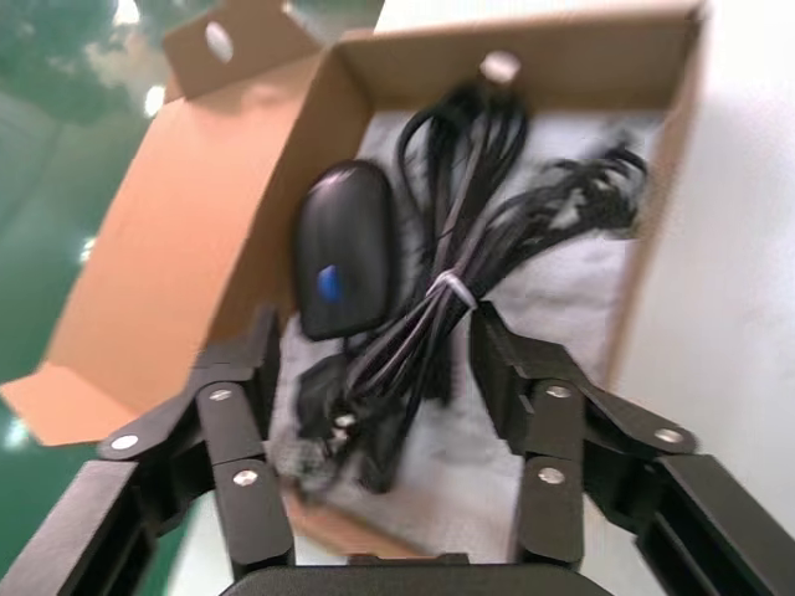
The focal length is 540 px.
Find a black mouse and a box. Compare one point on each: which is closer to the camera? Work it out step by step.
Black mouse: at (345, 263), depth ≈ 26.5 cm
Box: at (261, 121), depth ≈ 30.8 cm
Depths: 26.5 < 30.8
Closer: black mouse
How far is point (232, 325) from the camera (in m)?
0.276
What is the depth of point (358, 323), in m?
0.262
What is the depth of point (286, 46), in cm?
30.4
